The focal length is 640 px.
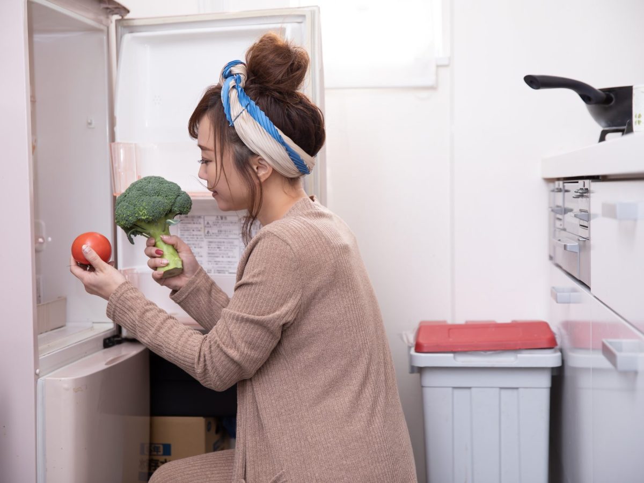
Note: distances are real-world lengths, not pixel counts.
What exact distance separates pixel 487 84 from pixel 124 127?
1.02 metres

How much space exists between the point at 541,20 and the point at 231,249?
3.56 feet

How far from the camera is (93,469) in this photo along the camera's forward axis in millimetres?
1375

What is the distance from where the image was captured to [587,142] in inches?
70.7

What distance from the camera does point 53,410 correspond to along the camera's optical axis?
51.1 inches

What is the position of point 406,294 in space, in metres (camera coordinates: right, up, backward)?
(0.26, -0.16, -1.92)

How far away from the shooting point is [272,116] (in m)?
1.10

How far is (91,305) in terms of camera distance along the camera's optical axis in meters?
1.69

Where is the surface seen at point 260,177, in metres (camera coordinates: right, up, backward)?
(-0.11, 0.11, -1.14)

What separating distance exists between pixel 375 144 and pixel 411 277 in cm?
41

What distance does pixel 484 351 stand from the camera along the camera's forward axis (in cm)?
155

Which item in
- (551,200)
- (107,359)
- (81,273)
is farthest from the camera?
(551,200)

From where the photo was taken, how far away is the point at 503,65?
1823 mm

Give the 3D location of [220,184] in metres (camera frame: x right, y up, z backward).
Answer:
(-0.18, 0.10, -1.15)

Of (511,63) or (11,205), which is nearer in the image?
(11,205)

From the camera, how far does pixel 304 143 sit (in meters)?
1.14

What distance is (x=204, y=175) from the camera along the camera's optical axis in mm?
1169

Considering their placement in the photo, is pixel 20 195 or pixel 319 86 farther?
pixel 319 86

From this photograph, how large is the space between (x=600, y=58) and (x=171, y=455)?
5.32 ft

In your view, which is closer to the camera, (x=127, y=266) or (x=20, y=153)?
(x=20, y=153)

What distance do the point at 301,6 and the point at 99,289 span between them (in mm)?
1144

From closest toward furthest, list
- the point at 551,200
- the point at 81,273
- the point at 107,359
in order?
the point at 81,273 < the point at 107,359 < the point at 551,200

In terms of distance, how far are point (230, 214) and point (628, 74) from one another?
3.84ft
